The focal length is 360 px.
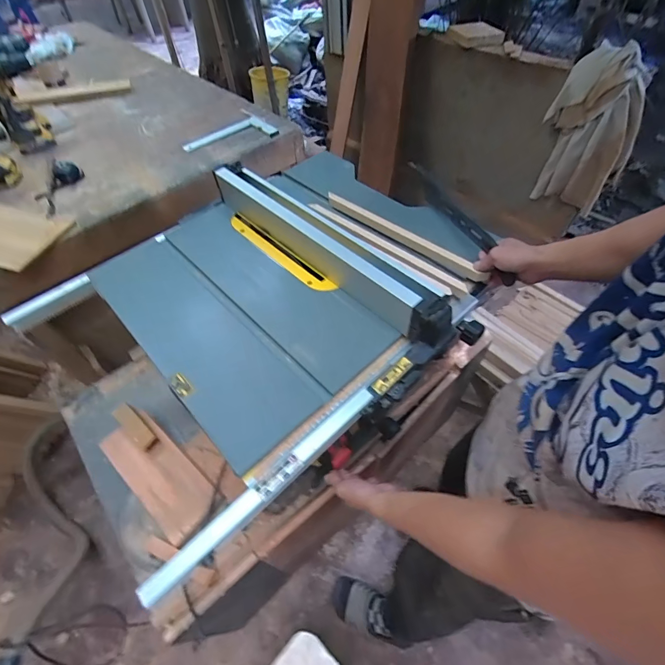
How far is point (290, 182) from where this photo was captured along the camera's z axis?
91.5 cm

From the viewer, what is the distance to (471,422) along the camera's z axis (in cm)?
146.9

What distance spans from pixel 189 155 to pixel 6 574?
1.550m

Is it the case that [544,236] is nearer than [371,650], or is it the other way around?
[371,650]

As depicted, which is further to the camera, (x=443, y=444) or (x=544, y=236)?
(x=544, y=236)

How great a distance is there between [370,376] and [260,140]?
35.52 inches

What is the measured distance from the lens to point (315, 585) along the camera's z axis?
1.172m

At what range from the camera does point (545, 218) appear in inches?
71.29

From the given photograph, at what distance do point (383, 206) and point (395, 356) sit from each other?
1.334 ft

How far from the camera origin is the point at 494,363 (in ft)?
3.509

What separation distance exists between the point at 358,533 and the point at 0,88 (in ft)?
5.814

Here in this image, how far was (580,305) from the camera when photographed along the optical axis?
117.2cm

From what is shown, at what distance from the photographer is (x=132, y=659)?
42.77 inches

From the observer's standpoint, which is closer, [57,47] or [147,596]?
[147,596]

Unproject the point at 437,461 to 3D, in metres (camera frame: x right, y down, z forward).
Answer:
(0.407, 0.500, 1.394)

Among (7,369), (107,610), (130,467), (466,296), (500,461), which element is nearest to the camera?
(500,461)

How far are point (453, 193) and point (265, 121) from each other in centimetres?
125.7

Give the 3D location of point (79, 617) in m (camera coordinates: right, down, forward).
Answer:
(-0.775, 0.874, 1.105)

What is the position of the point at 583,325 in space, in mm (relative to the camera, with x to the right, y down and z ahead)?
(289, -8, 415)

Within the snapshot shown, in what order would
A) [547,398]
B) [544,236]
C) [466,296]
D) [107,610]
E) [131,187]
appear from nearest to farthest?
[547,398], [466,296], [131,187], [107,610], [544,236]

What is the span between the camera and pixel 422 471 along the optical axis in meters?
1.370

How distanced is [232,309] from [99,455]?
20.50 inches

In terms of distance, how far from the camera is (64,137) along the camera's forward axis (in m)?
1.214
